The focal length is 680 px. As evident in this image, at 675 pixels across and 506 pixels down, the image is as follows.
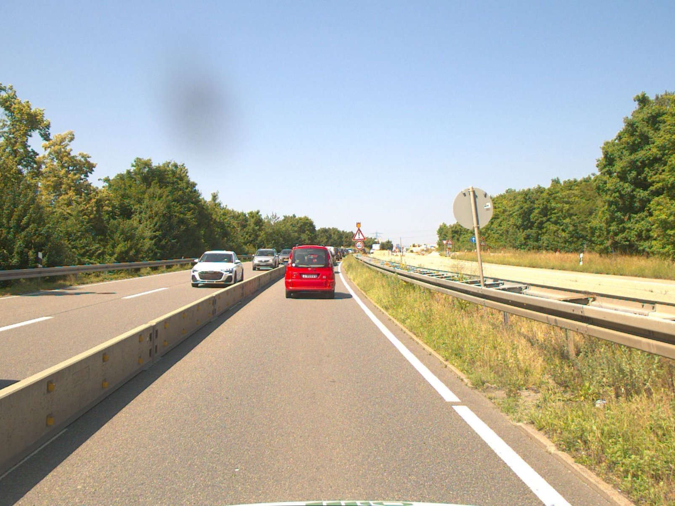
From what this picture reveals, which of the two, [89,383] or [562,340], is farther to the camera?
[562,340]

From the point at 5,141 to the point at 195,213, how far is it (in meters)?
27.0

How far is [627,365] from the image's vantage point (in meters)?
6.40

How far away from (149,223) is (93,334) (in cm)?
4178

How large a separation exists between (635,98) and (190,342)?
4591 centimetres

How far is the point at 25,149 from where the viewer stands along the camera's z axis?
34813 millimetres

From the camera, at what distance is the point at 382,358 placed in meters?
9.98

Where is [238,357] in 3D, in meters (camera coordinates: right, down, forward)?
(-1.42, 1.43, 9.78)

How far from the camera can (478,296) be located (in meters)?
11.6

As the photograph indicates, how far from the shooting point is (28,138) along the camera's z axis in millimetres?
35057

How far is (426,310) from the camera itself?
45.2 ft

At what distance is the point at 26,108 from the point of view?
34030 millimetres

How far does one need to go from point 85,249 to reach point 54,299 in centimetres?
2270

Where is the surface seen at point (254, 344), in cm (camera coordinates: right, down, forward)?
(-137, 144, 1115)

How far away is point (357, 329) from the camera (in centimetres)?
1343

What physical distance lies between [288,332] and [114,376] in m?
5.88

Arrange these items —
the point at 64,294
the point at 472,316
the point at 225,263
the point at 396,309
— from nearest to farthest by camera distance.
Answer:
1. the point at 472,316
2. the point at 396,309
3. the point at 64,294
4. the point at 225,263

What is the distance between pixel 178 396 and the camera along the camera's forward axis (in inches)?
284

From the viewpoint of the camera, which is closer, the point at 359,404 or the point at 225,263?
the point at 359,404

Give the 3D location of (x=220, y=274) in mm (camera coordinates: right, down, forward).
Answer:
(-4903, 870, 28437)

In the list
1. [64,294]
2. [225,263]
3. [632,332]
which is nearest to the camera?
[632,332]

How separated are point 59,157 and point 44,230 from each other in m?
15.8

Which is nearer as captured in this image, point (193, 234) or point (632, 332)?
point (632, 332)
